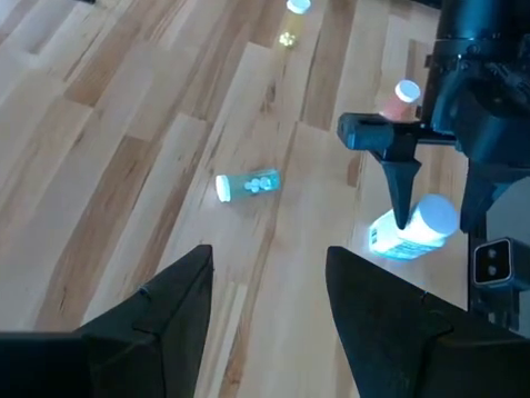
side shift to align with the small round bottle cap near (222, 180) = left by 32 millimetres
the white medicine bottle near (398, 244) forward offset from the gripper tips along the tool axis = 212 millimetres
forward distance from the jaw tips along the tool axis to the small round bottle cap near (222, 180) = 256 millimetres
the white cap near (408, 91) left-right relation to gripper = right
left or right from the gripper to the white medicine bottle near (398, 244) = right
gripper-frame up/down to the white cap near (408, 91) = up by 34 millimetres
